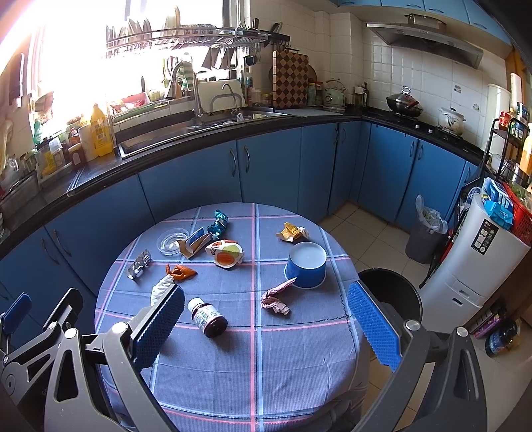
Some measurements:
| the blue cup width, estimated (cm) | 7.2 |
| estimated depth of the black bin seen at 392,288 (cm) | 47.7 |
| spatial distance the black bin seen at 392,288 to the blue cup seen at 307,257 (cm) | 32.2 |
